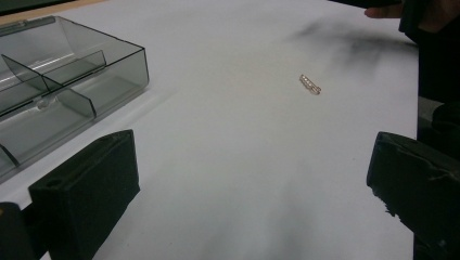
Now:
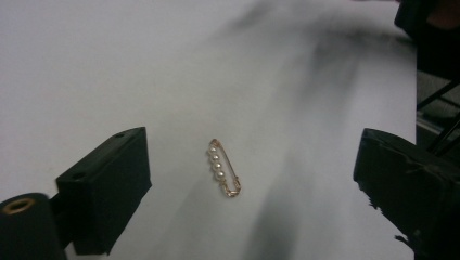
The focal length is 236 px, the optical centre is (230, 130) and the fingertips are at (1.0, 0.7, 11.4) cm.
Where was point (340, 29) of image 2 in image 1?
[366, 38]
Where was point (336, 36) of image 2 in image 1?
[364, 41]
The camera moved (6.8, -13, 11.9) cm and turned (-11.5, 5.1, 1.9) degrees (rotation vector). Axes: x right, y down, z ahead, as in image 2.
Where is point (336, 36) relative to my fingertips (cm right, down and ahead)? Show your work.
Same point in image 1: (364, 41)
Lens distortion: small
With the camera's turn undone = (364, 41) rotated by (11.5, -5.1, -1.9) degrees = (346, -17)
Shift in y = -17 − 36 = -53 px
Pixels from centre = -17 − 130 = -147 px
Depth = (focal length × move down − pixels from centre × move ahead) ÷ shift = (236 × (-13) − (-147) × 11.9) ÷ (-53) = (-3068 − (-1749.3)) ÷ (-53) = -1318.7 ÷ (-53) = 24.9 cm
Right of the camera ≈ 11.4 cm
Down from the camera ≈ -10.0 cm
Offset = (right, down, depth) − fingertips = (11.4, -10.0, 24.9) − (1.0, 0.7, 11.4) = (10.4, -10.7, 13.5) cm
Would closing now pinch that exact spot? no
